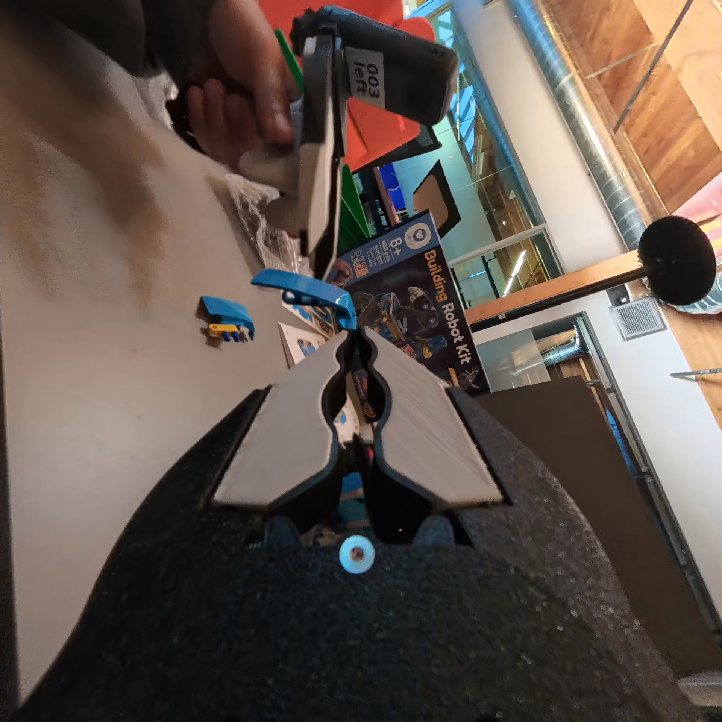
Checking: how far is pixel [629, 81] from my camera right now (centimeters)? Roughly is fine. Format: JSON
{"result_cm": 313}
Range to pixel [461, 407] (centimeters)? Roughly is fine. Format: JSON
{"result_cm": 9}
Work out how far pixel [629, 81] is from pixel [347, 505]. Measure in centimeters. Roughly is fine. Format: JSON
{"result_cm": 503}
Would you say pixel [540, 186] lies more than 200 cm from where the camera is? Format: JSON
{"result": true}
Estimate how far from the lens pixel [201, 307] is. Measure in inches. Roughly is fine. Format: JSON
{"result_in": 10}
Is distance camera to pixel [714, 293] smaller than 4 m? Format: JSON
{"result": true}
